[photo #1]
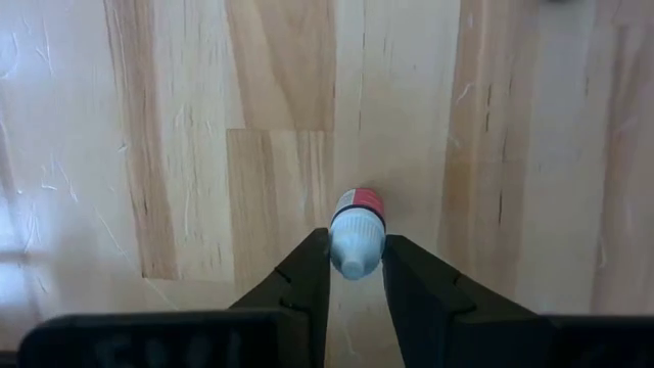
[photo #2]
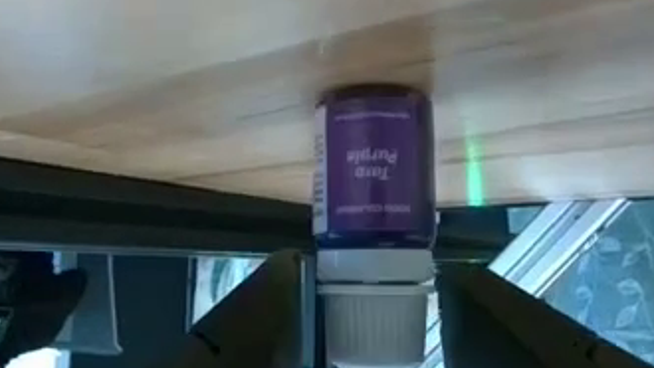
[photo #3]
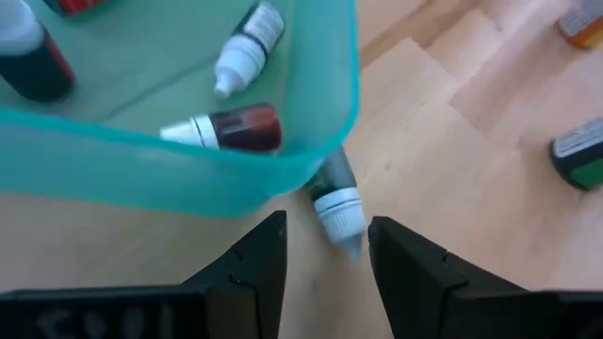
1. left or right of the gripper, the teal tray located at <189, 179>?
left
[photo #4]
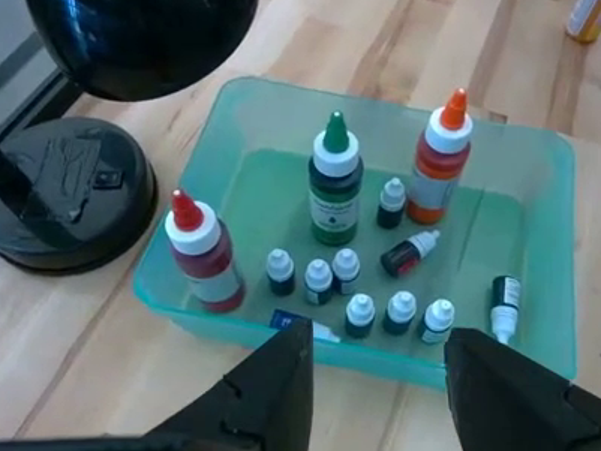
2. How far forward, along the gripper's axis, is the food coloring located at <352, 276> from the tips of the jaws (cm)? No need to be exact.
21 cm
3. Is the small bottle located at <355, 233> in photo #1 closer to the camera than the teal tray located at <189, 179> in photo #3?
no
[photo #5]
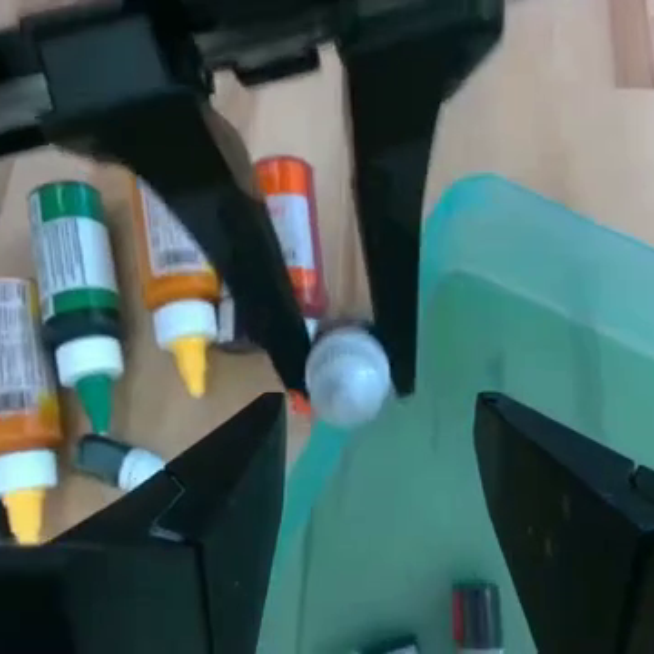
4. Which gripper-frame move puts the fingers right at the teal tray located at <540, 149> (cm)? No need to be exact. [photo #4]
right by 13 cm, then up by 1 cm, then forward by 26 cm
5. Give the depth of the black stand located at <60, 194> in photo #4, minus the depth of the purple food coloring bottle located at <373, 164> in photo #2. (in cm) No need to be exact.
26 cm
